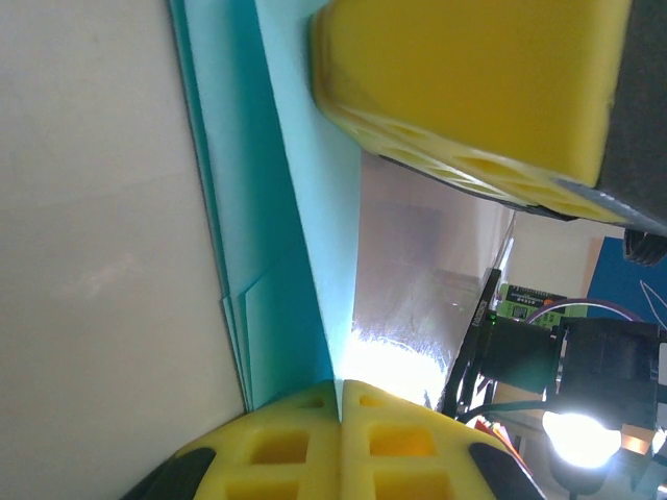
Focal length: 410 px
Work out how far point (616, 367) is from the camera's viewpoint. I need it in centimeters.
around 32.4 cm
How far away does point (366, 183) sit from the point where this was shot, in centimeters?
around 10.5 cm
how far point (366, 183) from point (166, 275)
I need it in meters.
around 0.063 m
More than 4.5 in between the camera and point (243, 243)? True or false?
false
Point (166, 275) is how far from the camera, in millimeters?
around 55 mm
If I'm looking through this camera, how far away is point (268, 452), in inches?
around 2.8 in
